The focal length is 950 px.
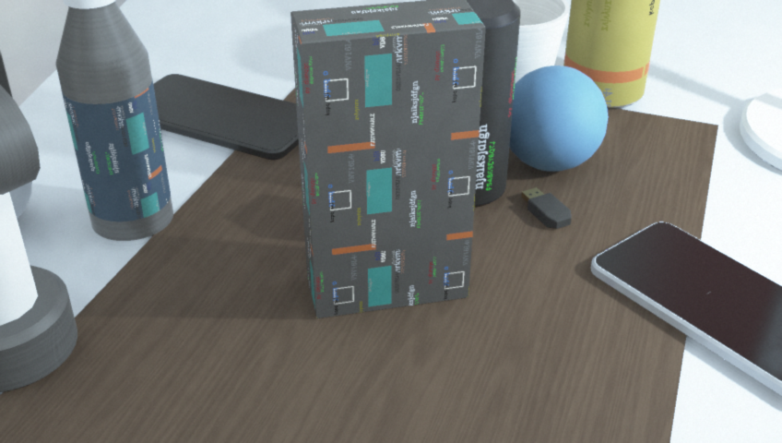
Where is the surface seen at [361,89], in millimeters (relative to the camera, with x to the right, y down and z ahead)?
(-15, -64, 461)

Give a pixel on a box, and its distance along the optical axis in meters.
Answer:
(387, 150), 0.484 meters

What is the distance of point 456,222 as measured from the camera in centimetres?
52.0

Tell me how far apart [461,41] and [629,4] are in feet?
0.91

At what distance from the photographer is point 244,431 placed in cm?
47.0

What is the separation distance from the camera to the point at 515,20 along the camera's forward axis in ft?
1.85

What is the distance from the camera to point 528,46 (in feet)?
2.22

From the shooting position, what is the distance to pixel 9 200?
0.46m

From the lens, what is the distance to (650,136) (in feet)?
2.33

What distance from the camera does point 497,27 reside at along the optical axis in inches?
21.83

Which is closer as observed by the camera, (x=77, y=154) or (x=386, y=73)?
(x=386, y=73)

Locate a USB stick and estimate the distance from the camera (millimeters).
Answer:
(547,209), 614 millimeters

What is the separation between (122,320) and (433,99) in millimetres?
220

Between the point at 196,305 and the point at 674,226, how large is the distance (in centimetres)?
30.0

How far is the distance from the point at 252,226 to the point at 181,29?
0.33 m

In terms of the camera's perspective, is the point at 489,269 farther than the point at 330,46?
Yes

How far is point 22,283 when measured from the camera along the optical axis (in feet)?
1.58

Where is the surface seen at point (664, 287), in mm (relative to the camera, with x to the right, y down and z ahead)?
(159, 38, 549)

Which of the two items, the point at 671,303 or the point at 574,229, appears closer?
the point at 671,303
